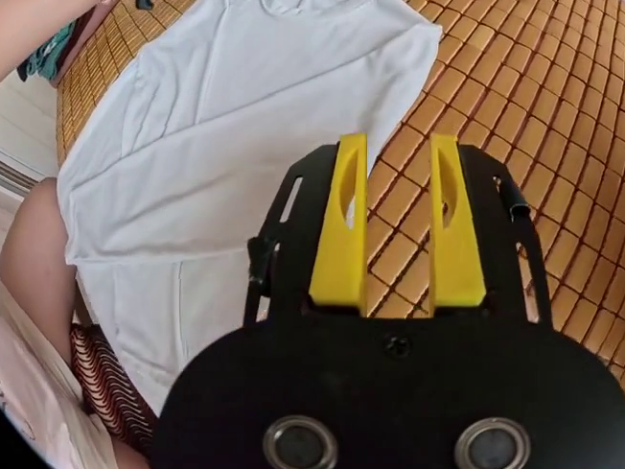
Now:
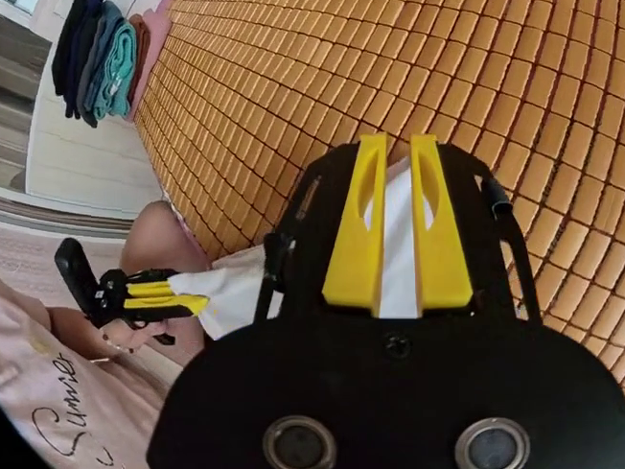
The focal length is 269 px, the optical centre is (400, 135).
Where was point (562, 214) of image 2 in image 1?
hidden
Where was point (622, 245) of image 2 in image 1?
hidden
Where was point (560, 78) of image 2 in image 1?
[401, 177]
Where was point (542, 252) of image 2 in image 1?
hidden
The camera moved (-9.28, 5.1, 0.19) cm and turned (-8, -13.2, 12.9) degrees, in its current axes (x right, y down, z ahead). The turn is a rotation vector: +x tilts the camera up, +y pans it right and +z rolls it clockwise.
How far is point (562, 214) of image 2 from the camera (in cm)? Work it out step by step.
Same point in image 1: hidden, so can't triangulate
Estimated depth: about 19.9 cm
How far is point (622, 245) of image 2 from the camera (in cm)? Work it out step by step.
Same point in image 1: hidden, so can't triangulate
Estimated depth: about 17.3 cm
